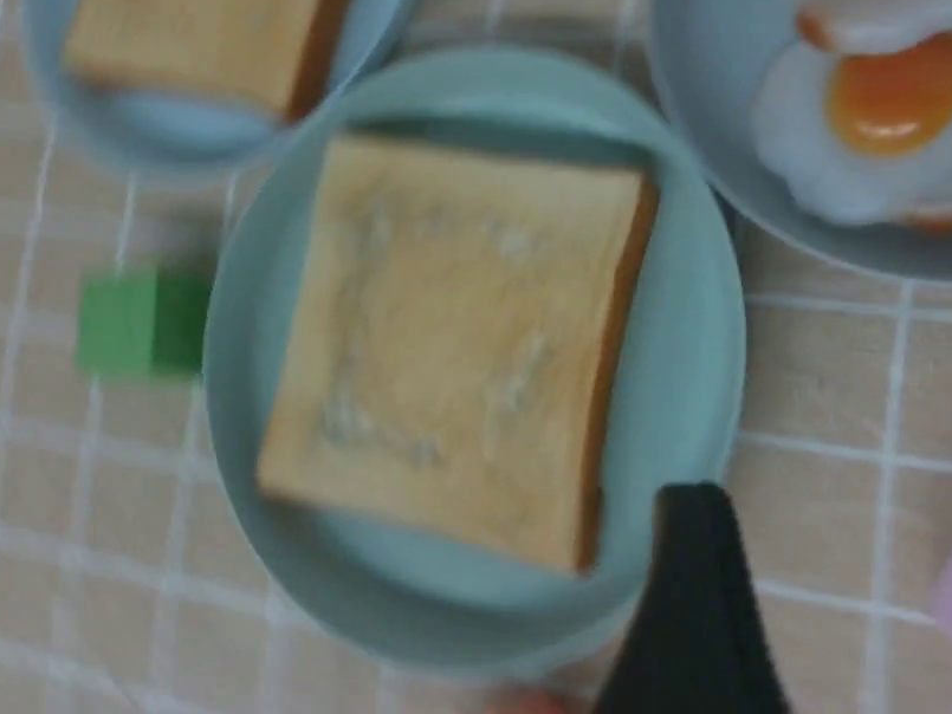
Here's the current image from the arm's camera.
How wide must the gripper open to fit around the green block? Report lengths in inches. Leave out the unit. -> 1.8
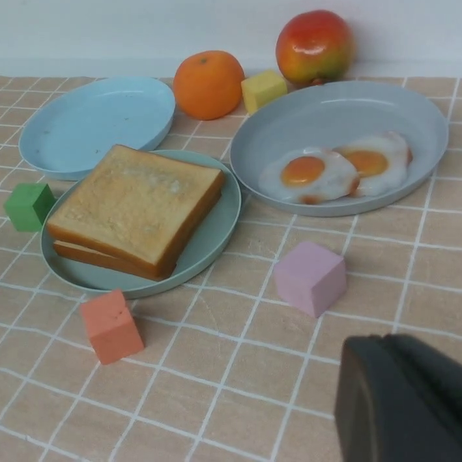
How wide must the gripper open to fit around the pink block seen at 311,277? Report lengths in inches. Leave out the unit. -> 2.0
